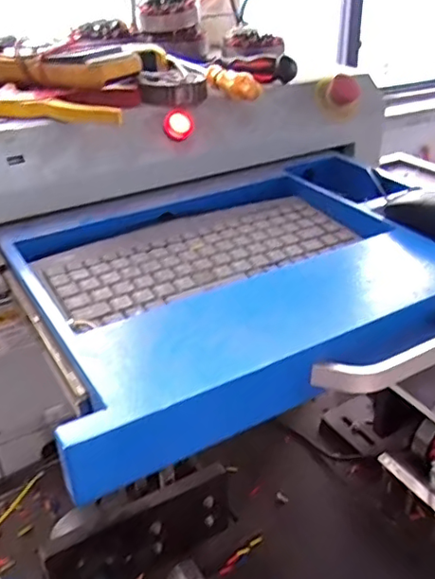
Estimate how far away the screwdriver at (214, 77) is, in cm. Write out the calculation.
Edges: (167, 60), (262, 85)
True size parallel to the image plane ≈ 11.5 cm
Apparent size = sqrt((262 - 167)^2 + (85 - 60)^2) = 98 px
Focal length ≈ 580 px
Depth = focal length * true size / apparent size = 580 * 11.5 / 98 = 68.1 cm
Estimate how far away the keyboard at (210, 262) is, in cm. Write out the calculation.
Edges: (55, 301), (331, 218)
True size parallel to the image plane ≈ 26.9 cm
Apparent size = sqrt((331 - 55)^2 + (301 - 218)^2) = 288 px
Depth = focal length * true size / apparent size = 580 * 26.9 / 288 = 54.2 cm
